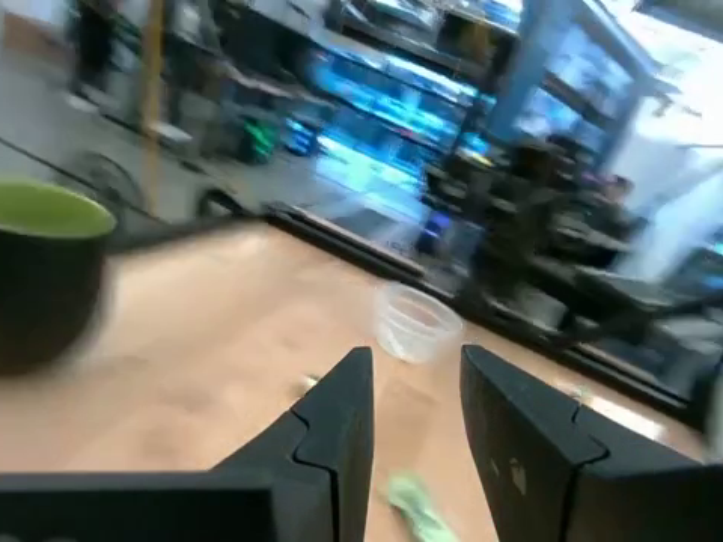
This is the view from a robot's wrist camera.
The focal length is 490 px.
<question>Depth-wise, how much farther is the point at x=469, y=295 than the point at x=274, y=407? Roughly is fine. Spell it out.</question>
<answer>Fifteen inches</answer>
<question>Is the point at x=720, y=137 set back farther from the camera than the point at x=628, y=371? Reply YES or NO.</question>
<answer>YES</answer>
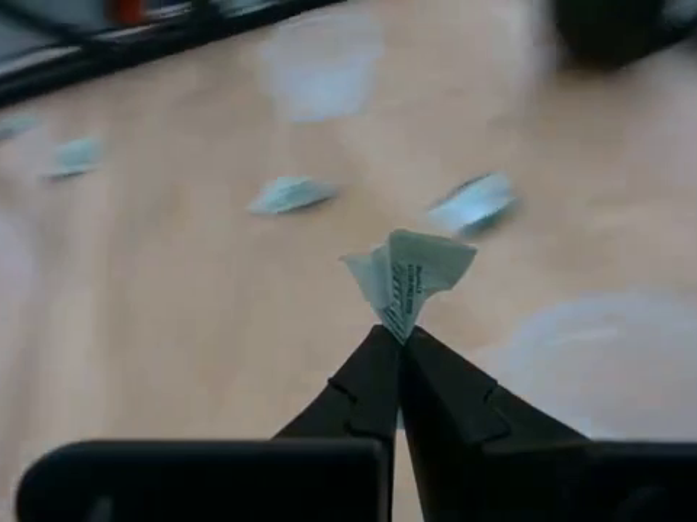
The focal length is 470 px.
<question>Depth-wise, how much farther is the point at x=359, y=195 than the point at x=513, y=364? Roughly is fine. Spell it out.</question>
<answer>Four inches</answer>
<question>Is the point at x=314, y=270 set back farther from the camera than the point at x=426, y=28? Reply YES or NO.</question>
<answer>NO</answer>
